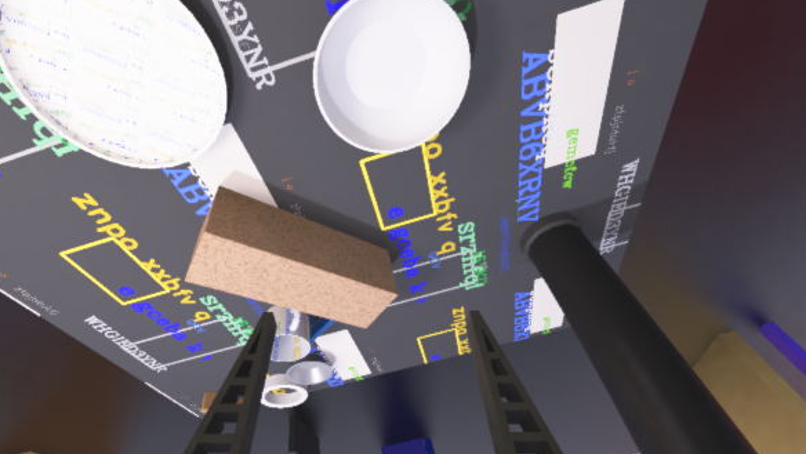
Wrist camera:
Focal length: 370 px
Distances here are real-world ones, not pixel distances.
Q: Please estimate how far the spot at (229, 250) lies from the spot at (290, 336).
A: 0.28 metres
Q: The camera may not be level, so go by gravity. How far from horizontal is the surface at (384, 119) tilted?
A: 36 degrees
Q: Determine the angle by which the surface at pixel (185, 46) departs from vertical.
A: 90 degrees
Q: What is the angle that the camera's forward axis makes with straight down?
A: 41 degrees
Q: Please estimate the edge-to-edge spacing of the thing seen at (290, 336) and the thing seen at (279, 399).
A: 0.15 metres
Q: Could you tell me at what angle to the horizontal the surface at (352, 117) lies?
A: 44 degrees
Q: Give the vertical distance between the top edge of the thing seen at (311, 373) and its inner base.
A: 0.02 metres
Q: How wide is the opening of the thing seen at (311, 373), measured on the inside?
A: 0.08 metres
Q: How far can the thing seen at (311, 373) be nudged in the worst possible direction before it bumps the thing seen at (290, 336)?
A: 0.07 metres
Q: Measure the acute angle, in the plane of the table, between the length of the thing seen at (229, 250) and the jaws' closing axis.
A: 32 degrees
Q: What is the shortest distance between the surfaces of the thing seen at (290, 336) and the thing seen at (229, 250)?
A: 0.05 metres
